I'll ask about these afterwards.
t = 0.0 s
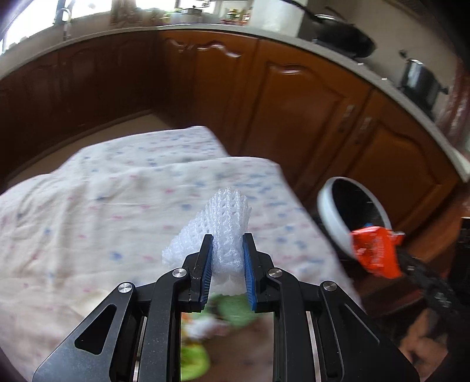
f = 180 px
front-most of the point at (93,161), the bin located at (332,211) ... bin located at (332,211)
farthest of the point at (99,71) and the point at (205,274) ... point at (99,71)
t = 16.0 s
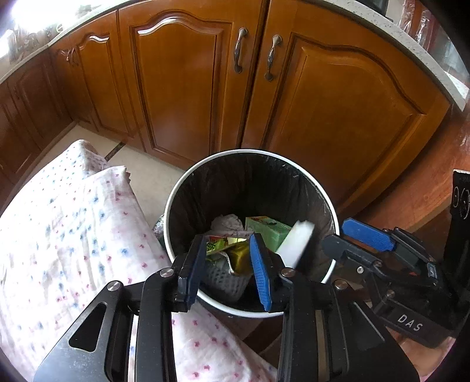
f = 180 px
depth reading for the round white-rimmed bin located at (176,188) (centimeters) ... 19.1
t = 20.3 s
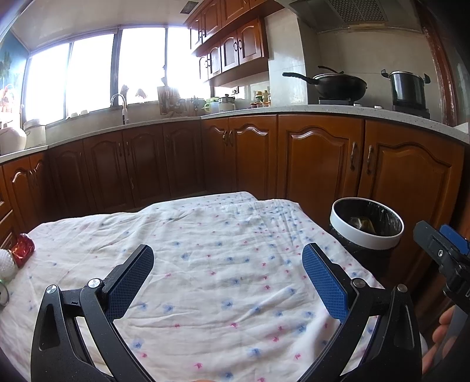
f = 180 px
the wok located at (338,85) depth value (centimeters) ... 65.9
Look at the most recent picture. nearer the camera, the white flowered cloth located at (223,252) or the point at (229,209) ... white flowered cloth located at (223,252)
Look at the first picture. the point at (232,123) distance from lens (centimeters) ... 82.5
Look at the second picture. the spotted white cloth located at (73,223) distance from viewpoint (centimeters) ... 17.9
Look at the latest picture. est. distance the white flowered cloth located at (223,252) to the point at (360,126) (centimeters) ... 64.3
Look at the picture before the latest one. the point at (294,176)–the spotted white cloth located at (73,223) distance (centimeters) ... 31.2
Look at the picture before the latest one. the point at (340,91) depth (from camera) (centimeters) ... 27.3
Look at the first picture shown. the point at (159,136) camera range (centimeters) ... 45.8
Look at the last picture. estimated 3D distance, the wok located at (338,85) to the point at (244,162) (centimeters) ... 75.9
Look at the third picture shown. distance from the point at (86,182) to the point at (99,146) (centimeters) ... 30.8
